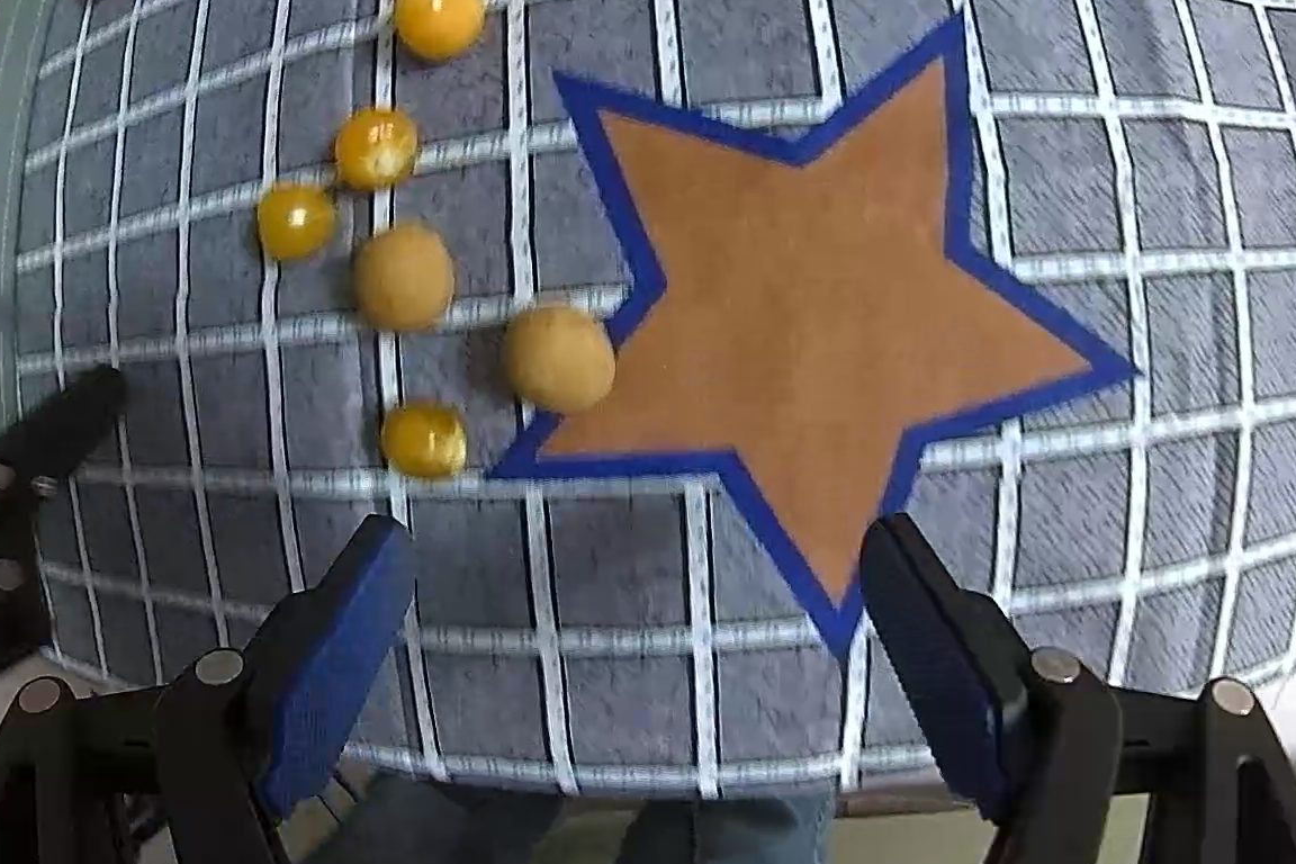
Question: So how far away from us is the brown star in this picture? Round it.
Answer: 0.16 m

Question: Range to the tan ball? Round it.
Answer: 0.15 m

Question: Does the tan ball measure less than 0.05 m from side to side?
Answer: Yes

